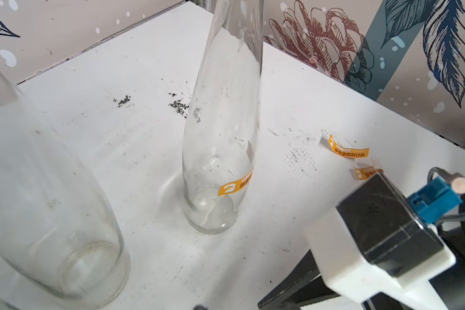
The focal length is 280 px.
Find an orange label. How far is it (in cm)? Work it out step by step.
Pixel: (228, 188)
Opposite edges: (217, 195), (251, 176)
Span in pixels = sqrt((251 - 217)^2 + (195 - 176)^2) = 39 px
Actual span: about 3.8 cm
Depth = focal length * actual span / span in pixels = 280 * 3.8 / 39 = 27.3 cm
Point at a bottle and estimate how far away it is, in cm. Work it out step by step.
Pixel: (220, 134)
Opposite edges: (200, 68), (260, 75)
Span in pixels = sqrt((260 - 200)^2 + (75 - 68)^2) = 60 px
Actual span: about 4.5 cm
Depth = focal length * actual span / span in pixels = 280 * 4.5 / 60 = 21.0 cm
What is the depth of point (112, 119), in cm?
44.1
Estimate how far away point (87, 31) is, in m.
0.546
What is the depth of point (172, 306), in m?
0.305
